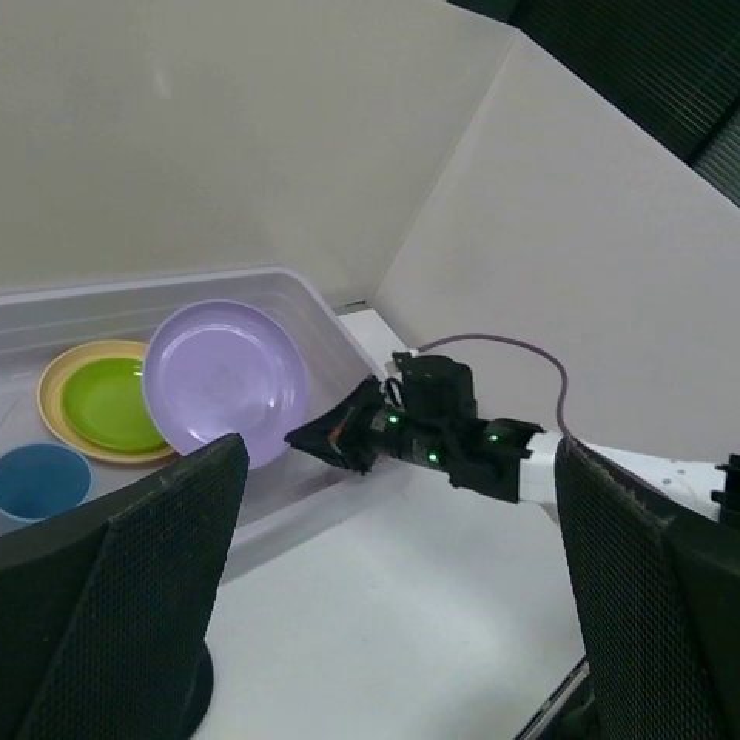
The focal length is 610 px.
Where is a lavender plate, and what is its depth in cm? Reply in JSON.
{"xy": [224, 370], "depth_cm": 71.4}
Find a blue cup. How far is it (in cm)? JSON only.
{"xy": [39, 481], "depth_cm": 59.2}
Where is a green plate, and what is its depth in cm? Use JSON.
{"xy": [104, 407], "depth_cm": 77.2}
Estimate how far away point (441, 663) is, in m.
0.756
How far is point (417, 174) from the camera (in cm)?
102.0
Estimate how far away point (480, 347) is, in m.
1.084
